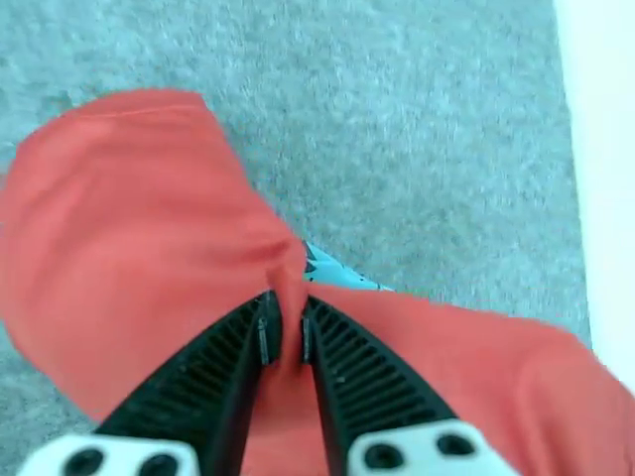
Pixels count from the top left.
depth from camera for the red shirt at (129, 218)
A rough figure will do.
=> 0.18 m.
Would you say the spot at (402, 359) sits under 0.17 m away from the camera? Reply YES or NO.
=> YES.
What's the camera's distance to the spot at (35, 410)? A rough figure will do.
=> 0.22 m.
In three-dimensional space, how far apart are the red shirt at (129, 218) and the spot at (35, 410)? A rough figure will do.
=> 0.11 m.
